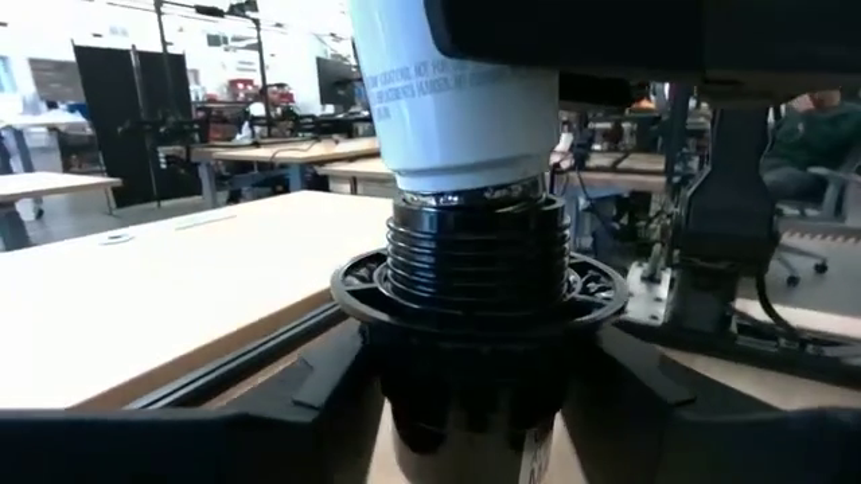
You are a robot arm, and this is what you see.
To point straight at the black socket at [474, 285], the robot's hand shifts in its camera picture up.
